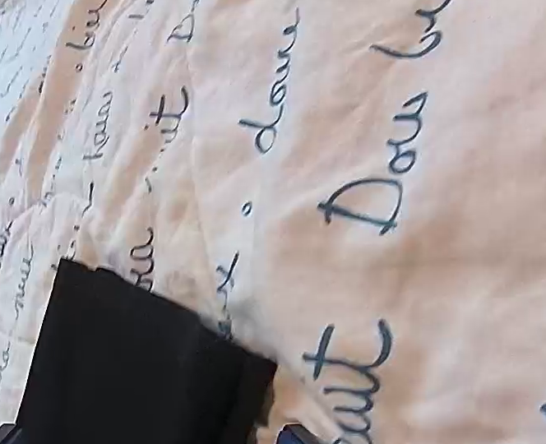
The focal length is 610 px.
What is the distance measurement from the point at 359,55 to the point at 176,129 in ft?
0.329

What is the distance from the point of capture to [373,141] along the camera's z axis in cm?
15.4

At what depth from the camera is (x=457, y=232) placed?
128 millimetres

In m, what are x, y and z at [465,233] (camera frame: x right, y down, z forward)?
(0.041, 0.002, 0.126)

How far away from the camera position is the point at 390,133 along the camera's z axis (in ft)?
0.491

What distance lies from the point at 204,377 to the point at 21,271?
219 millimetres

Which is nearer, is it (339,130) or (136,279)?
(339,130)

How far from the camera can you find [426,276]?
0.434 ft

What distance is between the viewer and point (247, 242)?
7.44 inches

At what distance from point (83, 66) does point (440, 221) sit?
0.285 meters

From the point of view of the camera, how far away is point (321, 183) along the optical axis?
0.544ft

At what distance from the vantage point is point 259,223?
7.31 inches

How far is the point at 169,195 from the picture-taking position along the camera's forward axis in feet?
0.769

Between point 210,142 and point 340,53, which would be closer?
point 340,53

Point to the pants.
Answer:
(128, 442)

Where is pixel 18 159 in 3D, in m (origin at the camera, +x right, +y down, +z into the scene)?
(-0.175, -0.046, 0.402)

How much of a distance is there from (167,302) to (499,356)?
0.124 m

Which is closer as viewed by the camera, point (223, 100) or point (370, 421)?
point (370, 421)
